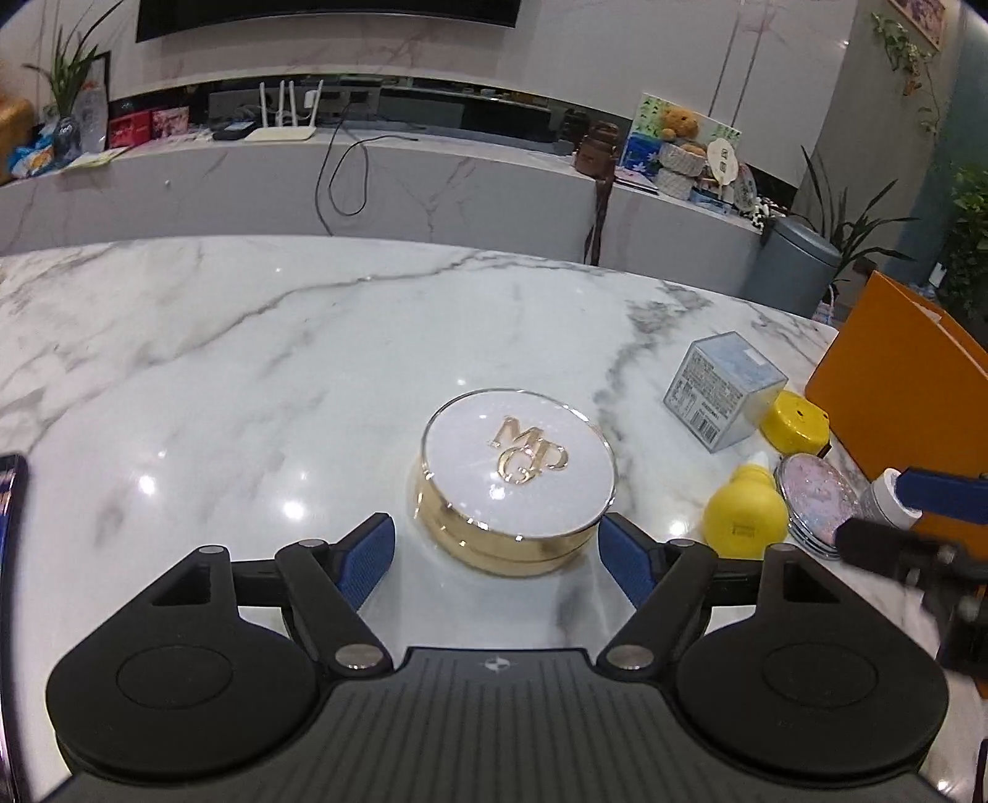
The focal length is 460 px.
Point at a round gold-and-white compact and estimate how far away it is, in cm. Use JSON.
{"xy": [516, 480], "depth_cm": 16.1}
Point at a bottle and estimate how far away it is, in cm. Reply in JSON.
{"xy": [746, 517], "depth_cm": 16.6}
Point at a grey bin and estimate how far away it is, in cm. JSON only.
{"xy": [797, 263], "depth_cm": 108.4}
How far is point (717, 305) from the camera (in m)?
0.39
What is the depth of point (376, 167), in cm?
107.8
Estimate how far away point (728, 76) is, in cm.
108.4
